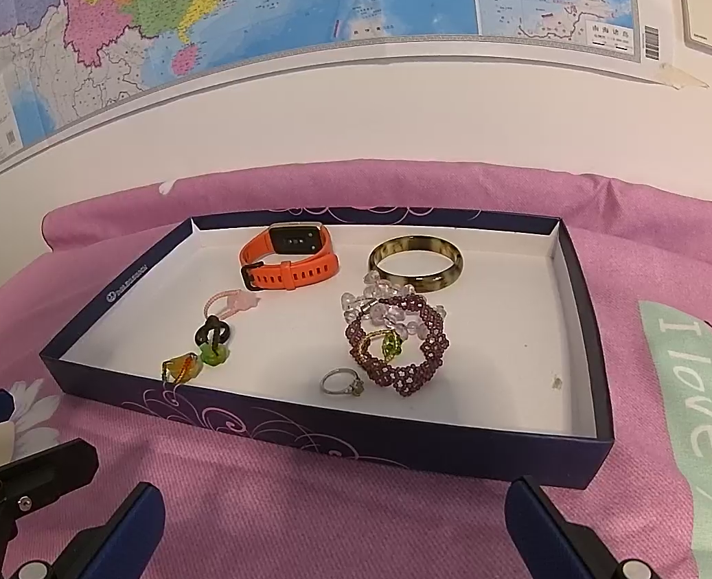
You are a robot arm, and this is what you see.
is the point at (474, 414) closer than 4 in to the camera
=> no
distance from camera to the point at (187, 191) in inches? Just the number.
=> 16.7
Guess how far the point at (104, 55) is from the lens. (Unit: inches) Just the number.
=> 14.7
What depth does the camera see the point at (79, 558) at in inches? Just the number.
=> 2.3
